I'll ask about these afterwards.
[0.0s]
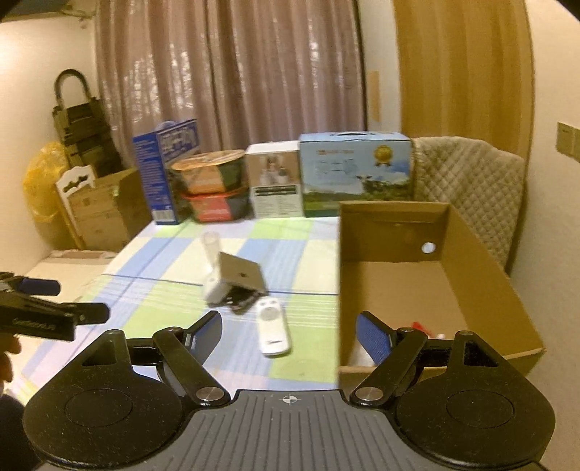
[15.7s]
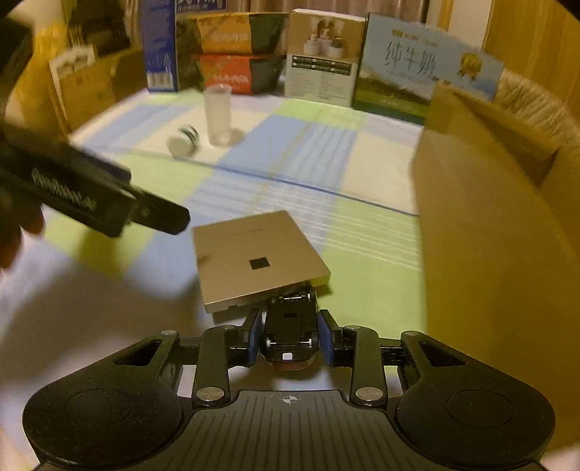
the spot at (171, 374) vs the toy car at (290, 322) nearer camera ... spot at (171, 374)
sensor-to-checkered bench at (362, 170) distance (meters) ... 0.31
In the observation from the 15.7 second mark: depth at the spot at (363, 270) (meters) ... 0.21
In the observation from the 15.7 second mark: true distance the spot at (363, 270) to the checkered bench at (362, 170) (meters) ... 0.15
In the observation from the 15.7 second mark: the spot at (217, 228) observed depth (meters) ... 0.20
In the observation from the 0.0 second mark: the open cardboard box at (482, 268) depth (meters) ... 0.31
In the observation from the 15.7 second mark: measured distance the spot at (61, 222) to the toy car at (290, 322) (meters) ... 0.28
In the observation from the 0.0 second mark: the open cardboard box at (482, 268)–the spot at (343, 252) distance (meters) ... 0.27
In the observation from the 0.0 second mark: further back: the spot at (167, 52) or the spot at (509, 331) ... spot at (167, 52)
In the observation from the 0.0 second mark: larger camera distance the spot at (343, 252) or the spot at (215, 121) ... spot at (215, 121)
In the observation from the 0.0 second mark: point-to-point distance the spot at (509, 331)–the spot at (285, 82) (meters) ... 1.58
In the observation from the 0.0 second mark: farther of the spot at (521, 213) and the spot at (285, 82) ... spot at (285, 82)
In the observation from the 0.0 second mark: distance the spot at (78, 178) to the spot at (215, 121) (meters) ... 0.95
